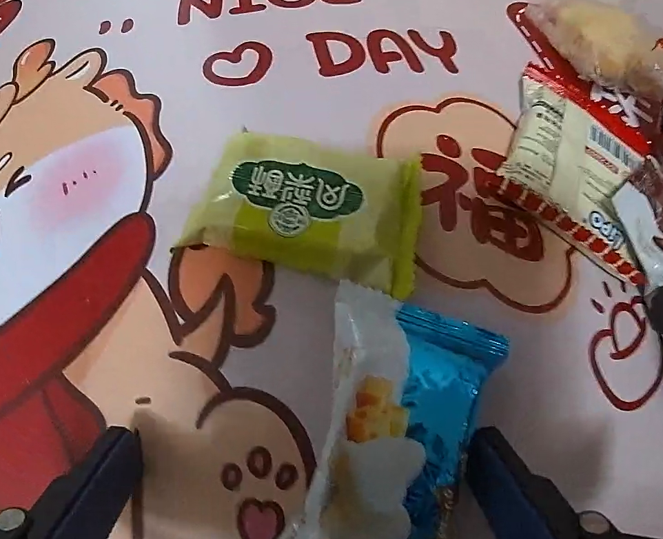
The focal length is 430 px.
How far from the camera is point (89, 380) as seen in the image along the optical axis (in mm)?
112

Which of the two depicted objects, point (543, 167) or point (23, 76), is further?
point (23, 76)

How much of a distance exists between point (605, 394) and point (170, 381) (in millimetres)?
144

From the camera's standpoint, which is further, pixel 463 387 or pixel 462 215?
pixel 462 215

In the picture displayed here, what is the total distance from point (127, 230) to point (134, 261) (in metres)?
0.013

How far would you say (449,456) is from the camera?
0.298ft

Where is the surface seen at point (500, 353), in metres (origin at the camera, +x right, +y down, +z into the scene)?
(0.047, 0.022, 0.110)

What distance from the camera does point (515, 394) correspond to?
119mm

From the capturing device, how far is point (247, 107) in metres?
0.153

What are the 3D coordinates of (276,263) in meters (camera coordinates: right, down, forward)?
(-0.017, -0.002, 0.130)

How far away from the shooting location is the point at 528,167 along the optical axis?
0.132 meters

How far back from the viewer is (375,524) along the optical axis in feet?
0.275

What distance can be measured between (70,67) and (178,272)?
13.5 cm

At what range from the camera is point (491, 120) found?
0.159 meters

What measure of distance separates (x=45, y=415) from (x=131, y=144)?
10.4 centimetres

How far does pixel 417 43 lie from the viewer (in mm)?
174
